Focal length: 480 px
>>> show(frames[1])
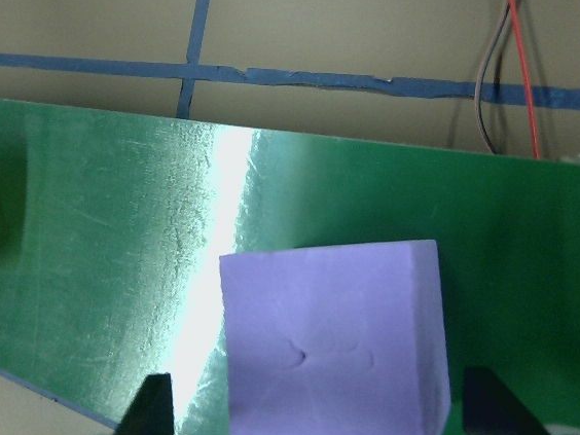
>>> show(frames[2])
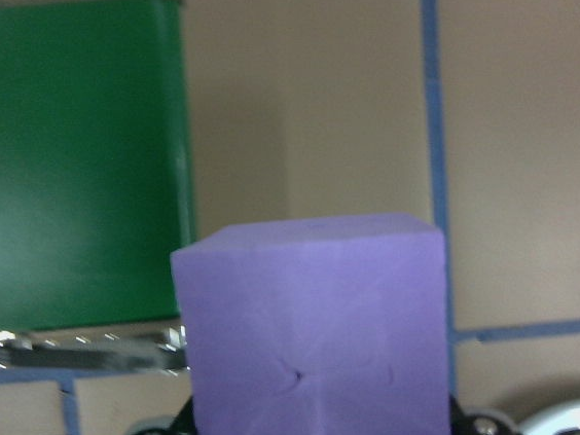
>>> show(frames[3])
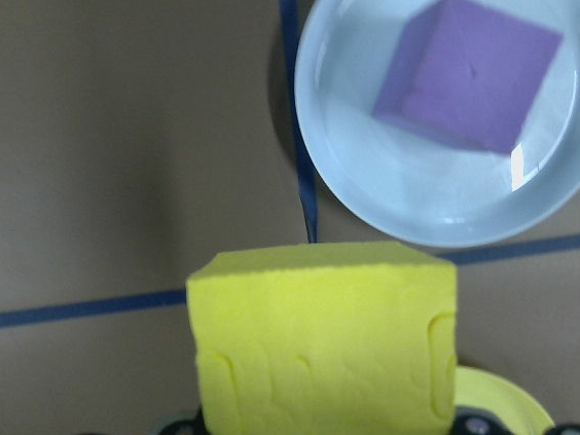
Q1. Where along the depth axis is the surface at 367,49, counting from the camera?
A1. 27.8 centimeters.

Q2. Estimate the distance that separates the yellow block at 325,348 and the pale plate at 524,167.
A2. 23.7 centimeters.

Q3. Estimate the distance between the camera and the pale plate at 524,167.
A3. 29.4 centimeters.

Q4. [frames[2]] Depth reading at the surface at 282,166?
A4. 29.0 centimeters.

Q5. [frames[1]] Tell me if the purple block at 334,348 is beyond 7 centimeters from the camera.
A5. Yes.

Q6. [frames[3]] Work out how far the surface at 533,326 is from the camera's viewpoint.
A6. 31.9 centimeters.

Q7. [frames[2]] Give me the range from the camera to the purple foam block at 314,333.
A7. 10.9 centimeters.

